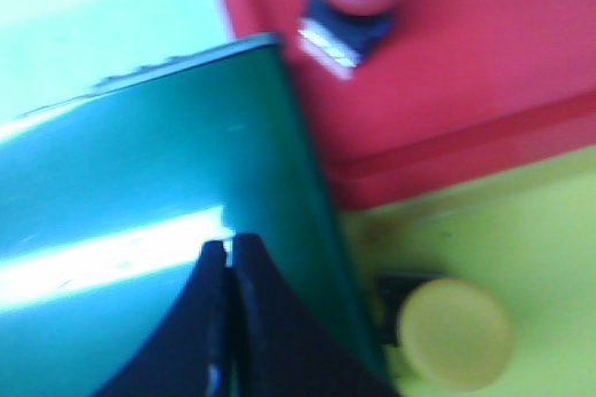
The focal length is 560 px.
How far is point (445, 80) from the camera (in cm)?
28.5
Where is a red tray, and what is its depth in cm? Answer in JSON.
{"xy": [479, 85], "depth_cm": 28.3}
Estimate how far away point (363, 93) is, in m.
0.288
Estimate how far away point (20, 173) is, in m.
0.224
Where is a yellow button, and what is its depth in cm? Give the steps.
Position in the image: (454, 331)
Opposite edges: (431, 381), (478, 287)
Span in pixels = sqrt((478 - 431)**2 + (381 - 287)**2) = 105 px
Actual span ~ 3.6 cm
Depth = focal length * actual span / span in pixels = 560 * 3.6 / 105 = 19.2 cm
